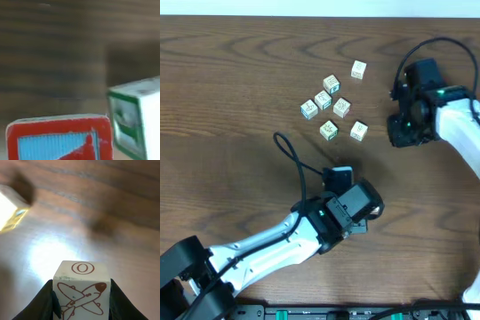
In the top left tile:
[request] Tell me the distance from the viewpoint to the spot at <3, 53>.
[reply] 4.5 in
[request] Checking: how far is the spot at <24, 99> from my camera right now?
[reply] 4.7 in
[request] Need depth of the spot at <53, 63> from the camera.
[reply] 4.8 in
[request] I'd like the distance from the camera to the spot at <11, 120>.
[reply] 4.6 in
